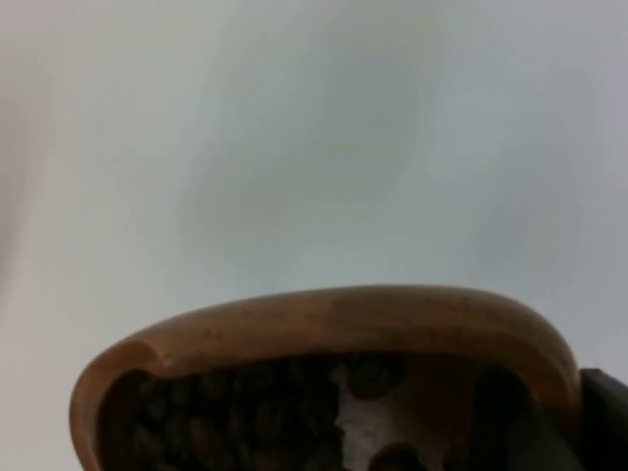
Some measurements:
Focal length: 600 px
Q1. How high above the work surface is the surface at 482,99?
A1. Its height is 0 millimeters.

